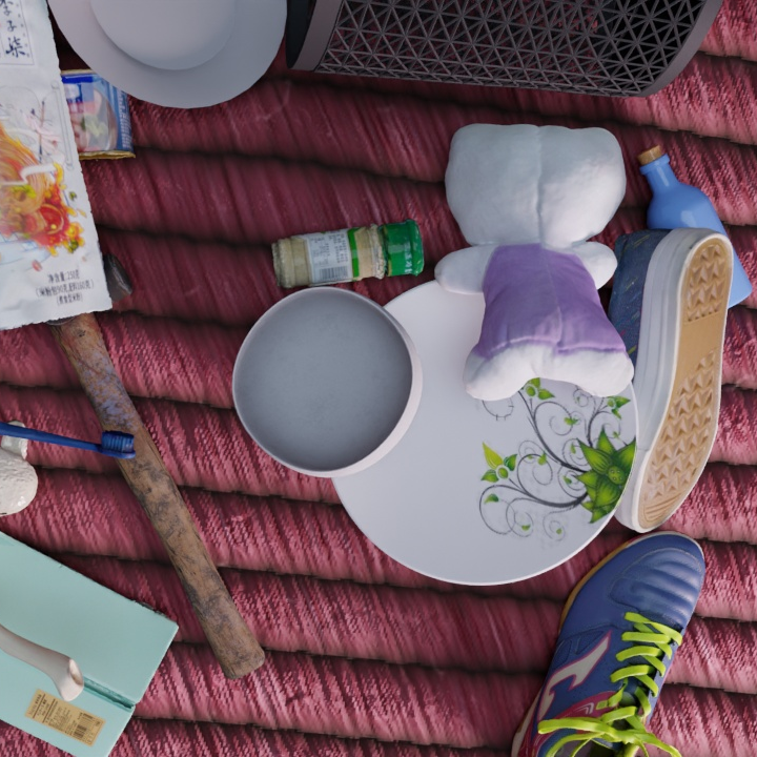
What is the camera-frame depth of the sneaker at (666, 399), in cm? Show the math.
Edges: (677, 228), (649, 531)
Actual size across the view ≈ 22.9 cm
Apparent size = √((677 − 649)² + (531 − 228)²) = 304 px
Focal length ≈ 960 px
Depth = focal length × actual size ÷ apparent size = 960 × 22.9 ÷ 304 = 72.3 cm
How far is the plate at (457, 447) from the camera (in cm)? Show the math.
Edges: (481, 296), (401, 564)
Actual size across the view ≈ 20.9 cm
Apparent size = √((481 − 401)² + (564 − 296)²) = 280 px
Depth = focal length × actual size ÷ apparent size = 960 × 20.9 ÷ 280 = 71.7 cm
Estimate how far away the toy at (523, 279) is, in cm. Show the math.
Edges: (511, 124), (509, 396)
Actual size across the view ≈ 19.0 cm
Apparent size = √((511 − 509)² + (396 − 124)²) = 272 px
Depth = focal length × actual size ÷ apparent size = 960 × 19.0 ÷ 272 = 67.1 cm
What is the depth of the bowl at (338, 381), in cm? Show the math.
Edges: (326, 286), (326, 477)
Actual size across the view ≈ 13.8 cm
Apparent size = 477 − 286 = 191 px
Depth = focal length × actual size ÷ apparent size = 960 × 13.8 ÷ 191 = 69.4 cm
